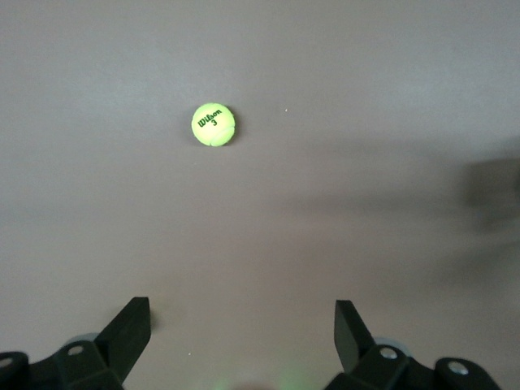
1. Grasp planning: width of the ball located at (214, 121)?
[A] 0.065 meters
[B] 0.109 meters
[A] 0.065 meters
2. What's the distance from my viewpoint to the ball located at (214, 121)?
[A] 0.480 meters
[B] 0.209 meters
[C] 0.317 meters
[A] 0.480 meters
